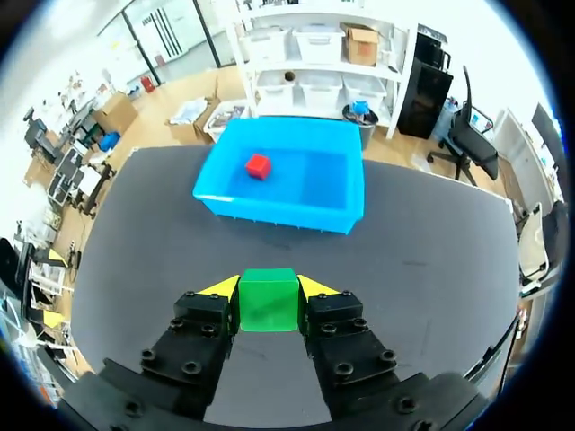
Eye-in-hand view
- Ignore everything else; how wide is the red cube located at (258, 166)? Use a full sentence.
- Width-wise, the red cube located at (258, 166) comes in at 1.4 in.
- Please give distance of the blue plastic box located at (312, 189) from the green cube located at (268, 291). Use a full sentence.
- In the real scene, the blue plastic box located at (312, 189) and the green cube located at (268, 291) are separated by 8.9 in, point to point.
- Camera-wise, the red cube located at (258, 166) or the green cube located at (268, 291), which is closer? Use a full sentence.
- Checking the red cube located at (258, 166) against the green cube located at (268, 291), the one with less depth is the green cube.
